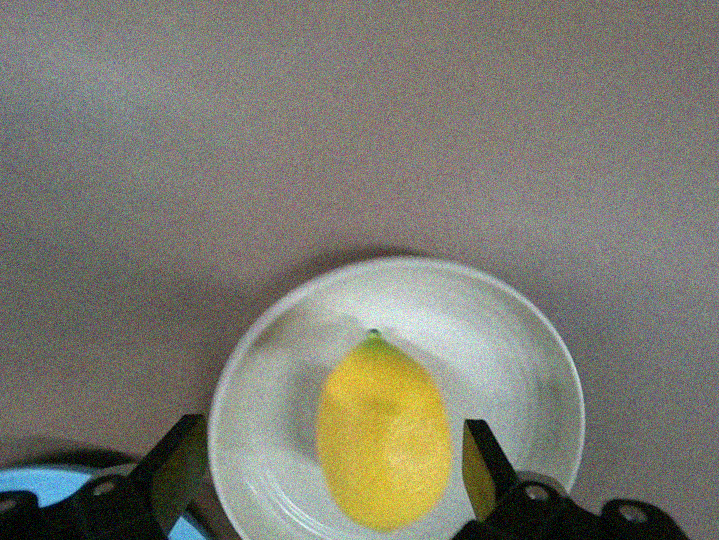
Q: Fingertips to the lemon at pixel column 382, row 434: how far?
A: 27 millimetres
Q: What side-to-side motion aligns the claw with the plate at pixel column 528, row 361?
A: right 99 millimetres
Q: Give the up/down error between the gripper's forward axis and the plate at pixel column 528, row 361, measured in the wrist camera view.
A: up 10 millimetres
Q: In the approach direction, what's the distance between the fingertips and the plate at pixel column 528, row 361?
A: 70 millimetres
